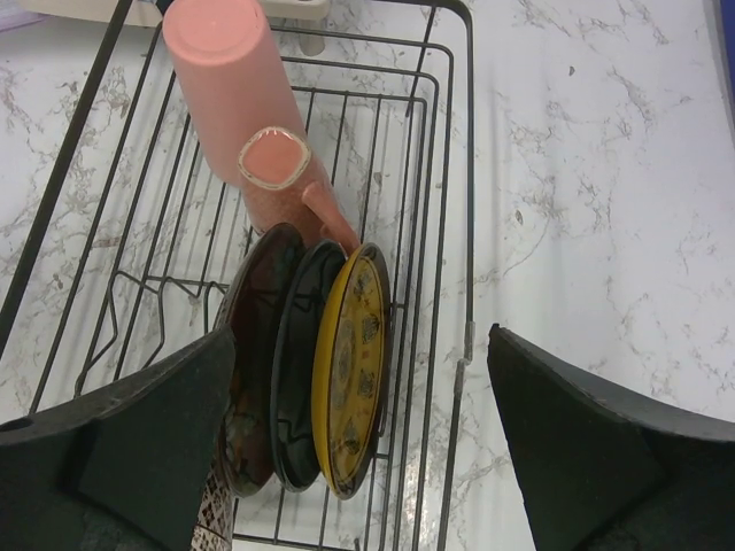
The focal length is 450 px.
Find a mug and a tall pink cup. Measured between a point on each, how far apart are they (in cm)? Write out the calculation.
Mug: at (284, 180), depth ≈ 27.7 cm
Tall pink cup: at (227, 66), depth ≈ 25.9 cm
Difference in the image plane ≈ 7.0 cm
Depth difference = 27.7 - 25.9 = 1.8 cm
Total distance = sqrt(difference in the image plane^2 + depth difference^2) = sqrt(7.0^2 + 1.8^2) = 7.2 cm
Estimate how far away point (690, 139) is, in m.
0.418
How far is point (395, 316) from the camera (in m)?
0.364
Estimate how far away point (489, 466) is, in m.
0.331
